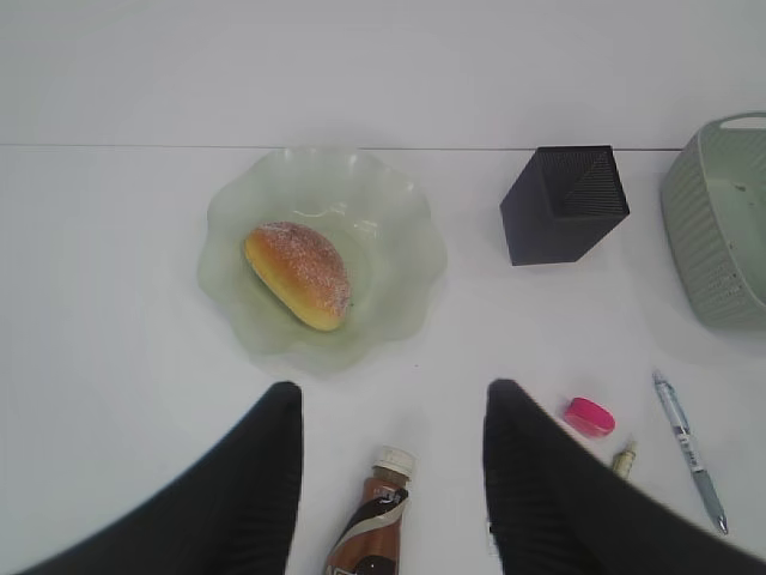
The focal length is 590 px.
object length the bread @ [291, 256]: 4.2 in
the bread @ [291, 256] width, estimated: 2.6 in
